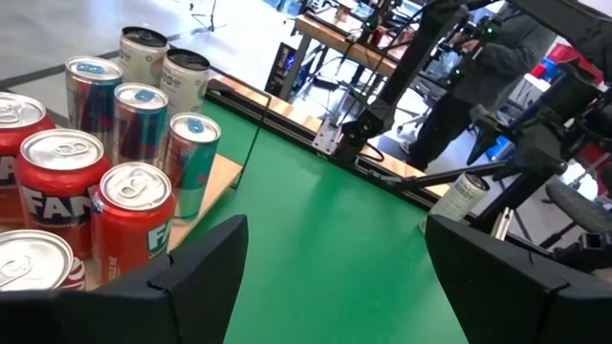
Between the canned beverage at 132,200 and the silver-topped can at 36,257, the one lying at greater depth is the canned beverage.
The blue-and-silver Red Bull can at 141,101 is at a depth of 13 inches.
The 3D distance between the canned beverage at 132,200 and the blue-tabbed can at 194,135 comes to 4 inches.
The physical width of the blue-tabbed can at 194,135 comes out to 2 inches.
Seen from the camera, the blue-tabbed can at 194,135 lies at a depth of 13 inches.
The estimated length of the blue-tabbed can at 194,135 is 5 inches.
